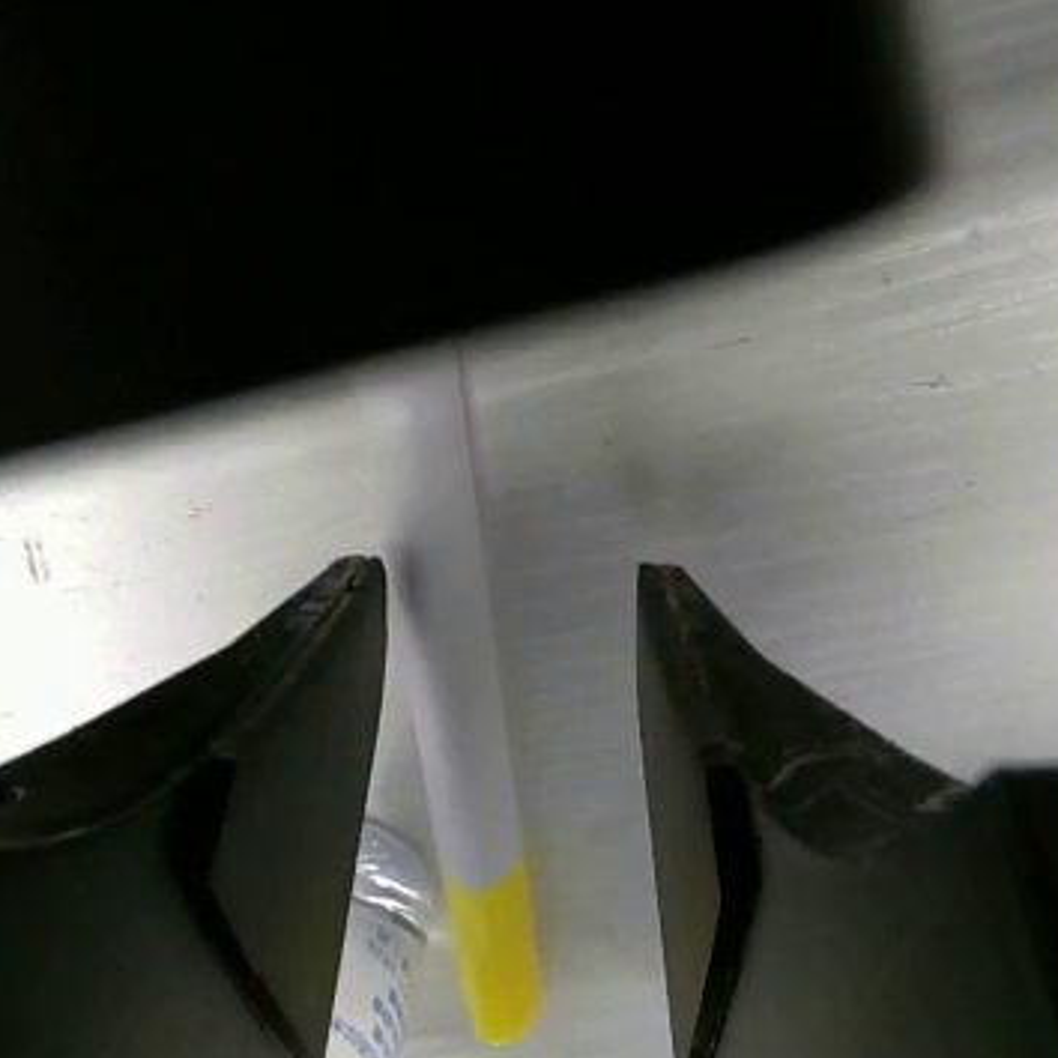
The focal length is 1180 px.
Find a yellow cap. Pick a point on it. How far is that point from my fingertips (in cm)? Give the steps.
Where the fingertips would meet: at (506, 589), depth ~ 14.9 cm
Yellow cap: at (494, 925), depth ~ 17.7 cm
Forward = object depth - fingertip depth = 17.7 - 14.9 = 2.8 cm
Right of the fingertips ~ -0.3 cm
Down from the fingertips ~ 5.4 cm
Total distance = sqrt(forward**2 + right**2 + down**2) = sqrt(2.8**2 + (-0.3)**2 + 5.4**2) = 6.1 cm
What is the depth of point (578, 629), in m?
0.16
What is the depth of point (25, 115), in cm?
14.3
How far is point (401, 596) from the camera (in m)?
0.16
